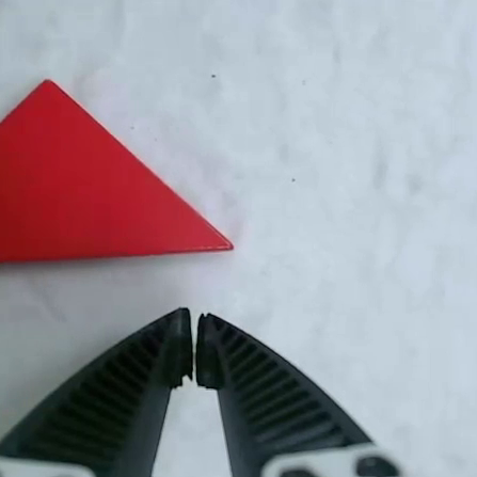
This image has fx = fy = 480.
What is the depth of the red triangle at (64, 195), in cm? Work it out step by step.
Actual size ~ 4.6 cm
Opposite edges: (58, 86), (69, 259)
Size in the image = sqrt((69 - 58)**2 + (259 - 86)**2) = 173 px
Distance = focal length * actual size / size in the image = 480 * 4.6 / 173 = 12.8 cm
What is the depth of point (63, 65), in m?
0.139
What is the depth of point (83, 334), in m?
0.133
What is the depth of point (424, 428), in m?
0.147
